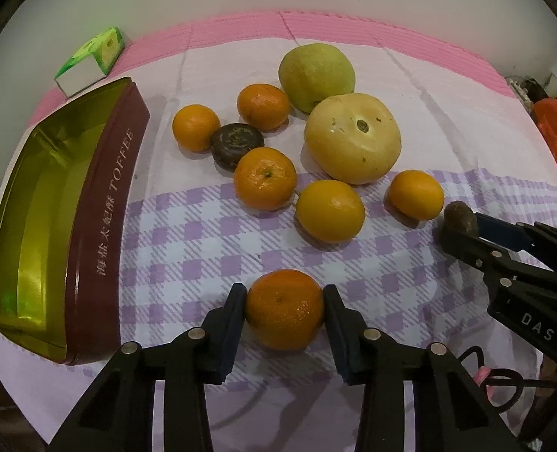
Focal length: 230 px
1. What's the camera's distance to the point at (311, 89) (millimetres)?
150
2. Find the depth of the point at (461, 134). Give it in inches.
7.0
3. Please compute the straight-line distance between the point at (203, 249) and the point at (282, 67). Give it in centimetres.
15.4
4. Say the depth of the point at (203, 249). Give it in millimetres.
140
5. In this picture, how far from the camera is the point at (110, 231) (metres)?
0.129
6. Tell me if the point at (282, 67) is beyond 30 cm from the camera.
no
